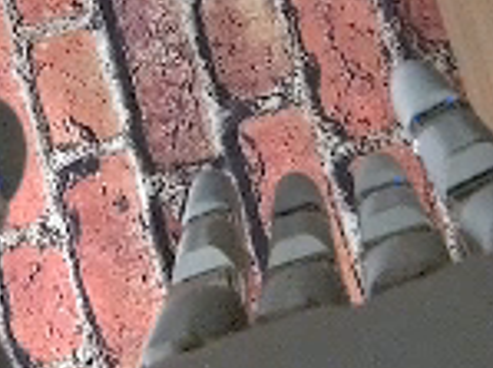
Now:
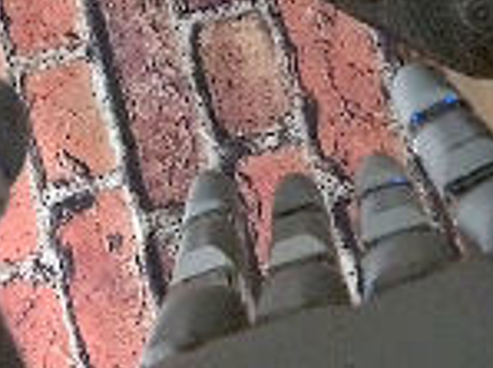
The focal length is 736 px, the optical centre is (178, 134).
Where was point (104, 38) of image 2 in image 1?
[108, 6]
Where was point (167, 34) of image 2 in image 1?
[169, 1]
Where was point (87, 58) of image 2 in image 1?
[91, 26]
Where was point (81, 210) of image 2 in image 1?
[87, 174]
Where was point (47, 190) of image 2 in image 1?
[54, 154]
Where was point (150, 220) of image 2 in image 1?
[154, 183]
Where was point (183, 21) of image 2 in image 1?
out of view
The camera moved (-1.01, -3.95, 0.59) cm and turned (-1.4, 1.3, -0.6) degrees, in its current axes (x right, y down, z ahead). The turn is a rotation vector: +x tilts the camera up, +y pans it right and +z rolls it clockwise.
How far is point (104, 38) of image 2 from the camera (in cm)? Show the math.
Same point in image 1: (108, 6)
Lens distortion: small, but non-square pixels can throw off triangulation
Depth by eye ≈ 57.0 cm
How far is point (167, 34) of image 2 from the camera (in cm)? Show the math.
Same point in image 1: (169, 1)
Lens distortion: small, but non-square pixels can throw off triangulation
Depth by eye ≈ 56.5 cm
